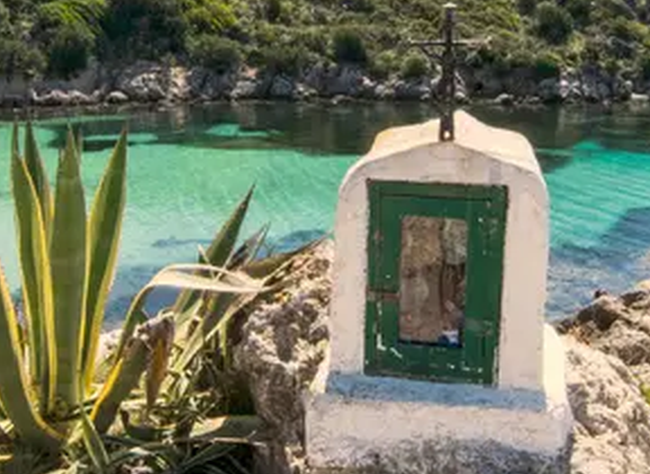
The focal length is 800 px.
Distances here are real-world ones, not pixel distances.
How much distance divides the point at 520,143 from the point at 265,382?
70.8 inches

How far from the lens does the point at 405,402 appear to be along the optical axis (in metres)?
3.35

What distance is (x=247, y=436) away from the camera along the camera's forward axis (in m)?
4.28

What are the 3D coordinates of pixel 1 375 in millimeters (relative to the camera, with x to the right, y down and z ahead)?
(-1573, 664, 3935)

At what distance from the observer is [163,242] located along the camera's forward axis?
1680 cm

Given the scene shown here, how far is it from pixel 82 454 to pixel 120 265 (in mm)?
11620

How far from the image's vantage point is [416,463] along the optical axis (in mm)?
3426

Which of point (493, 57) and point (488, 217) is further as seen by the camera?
point (493, 57)

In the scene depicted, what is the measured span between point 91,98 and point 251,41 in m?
10.2

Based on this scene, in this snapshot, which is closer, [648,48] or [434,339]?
[434,339]

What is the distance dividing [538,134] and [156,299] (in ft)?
78.8

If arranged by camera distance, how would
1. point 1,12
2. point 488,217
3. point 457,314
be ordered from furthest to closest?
point 1,12, point 457,314, point 488,217

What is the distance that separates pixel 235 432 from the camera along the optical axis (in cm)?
434

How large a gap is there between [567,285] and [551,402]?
12.7 metres

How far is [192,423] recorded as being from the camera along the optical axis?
4.48m

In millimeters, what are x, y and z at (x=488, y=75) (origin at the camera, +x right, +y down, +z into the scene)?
(9414, -9334, 45695)

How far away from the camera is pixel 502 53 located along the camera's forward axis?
4504cm

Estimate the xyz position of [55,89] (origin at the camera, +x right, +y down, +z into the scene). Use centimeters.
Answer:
(-1425, -780, 4113)

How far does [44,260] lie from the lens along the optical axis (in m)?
4.31

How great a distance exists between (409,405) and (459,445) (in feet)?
0.87

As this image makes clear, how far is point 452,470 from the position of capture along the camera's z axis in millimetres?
3423

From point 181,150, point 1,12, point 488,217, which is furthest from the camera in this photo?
point 1,12

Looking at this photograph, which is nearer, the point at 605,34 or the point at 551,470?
the point at 551,470
